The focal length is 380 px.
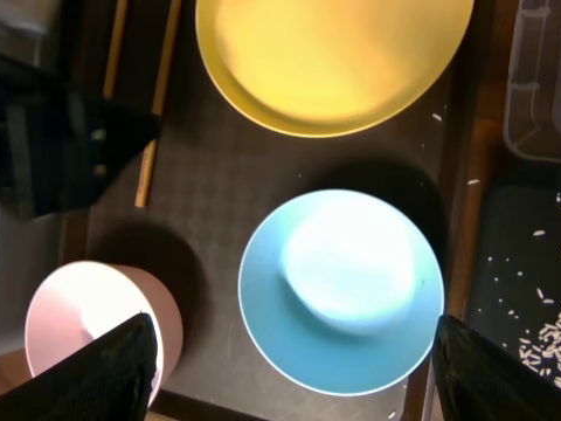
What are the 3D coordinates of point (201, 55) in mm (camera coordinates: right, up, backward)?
(-57, 112, -274)

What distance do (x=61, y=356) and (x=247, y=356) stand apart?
5.89 inches

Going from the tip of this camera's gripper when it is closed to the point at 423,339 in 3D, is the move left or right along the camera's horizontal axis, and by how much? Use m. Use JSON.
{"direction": "right", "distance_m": 0.082}

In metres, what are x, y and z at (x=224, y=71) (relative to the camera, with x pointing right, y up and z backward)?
(-0.041, 0.102, -0.279)

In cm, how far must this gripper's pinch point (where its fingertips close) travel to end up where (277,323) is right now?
16.5

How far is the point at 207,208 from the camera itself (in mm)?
294

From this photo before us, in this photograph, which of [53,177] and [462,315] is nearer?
[53,177]

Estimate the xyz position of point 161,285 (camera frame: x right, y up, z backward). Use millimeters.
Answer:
(-93, -59, -299)

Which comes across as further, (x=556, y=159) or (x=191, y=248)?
(x=191, y=248)

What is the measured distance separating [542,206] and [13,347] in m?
0.403

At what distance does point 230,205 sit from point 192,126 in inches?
2.72

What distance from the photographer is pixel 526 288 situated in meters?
0.231

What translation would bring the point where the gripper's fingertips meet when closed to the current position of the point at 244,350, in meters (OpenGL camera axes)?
(-0.029, -0.071, -0.191)

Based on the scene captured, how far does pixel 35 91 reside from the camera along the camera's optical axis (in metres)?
0.188

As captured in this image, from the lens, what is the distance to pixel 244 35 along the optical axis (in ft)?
0.917

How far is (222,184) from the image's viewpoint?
0.951ft

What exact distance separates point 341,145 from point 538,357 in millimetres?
183

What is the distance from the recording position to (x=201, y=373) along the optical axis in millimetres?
296

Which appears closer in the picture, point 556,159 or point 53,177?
point 53,177

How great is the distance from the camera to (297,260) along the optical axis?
0.272 meters

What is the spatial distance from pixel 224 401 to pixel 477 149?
25.6cm

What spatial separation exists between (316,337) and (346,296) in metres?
0.035

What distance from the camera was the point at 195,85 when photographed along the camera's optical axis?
29.5 centimetres

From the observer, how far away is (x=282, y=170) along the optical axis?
0.276 m

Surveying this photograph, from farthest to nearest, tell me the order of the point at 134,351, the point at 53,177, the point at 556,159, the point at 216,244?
the point at 216,244
the point at 556,159
the point at 53,177
the point at 134,351

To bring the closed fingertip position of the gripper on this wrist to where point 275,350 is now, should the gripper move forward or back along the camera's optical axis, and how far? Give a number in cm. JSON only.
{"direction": "forward", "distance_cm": 14.5}

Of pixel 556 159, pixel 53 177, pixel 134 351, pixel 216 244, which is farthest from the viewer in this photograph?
pixel 216 244
